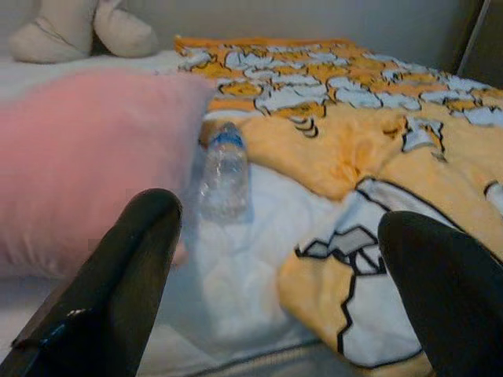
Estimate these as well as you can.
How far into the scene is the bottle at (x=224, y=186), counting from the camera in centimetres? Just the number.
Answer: 43.0
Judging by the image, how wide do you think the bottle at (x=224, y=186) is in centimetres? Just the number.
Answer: 6.3
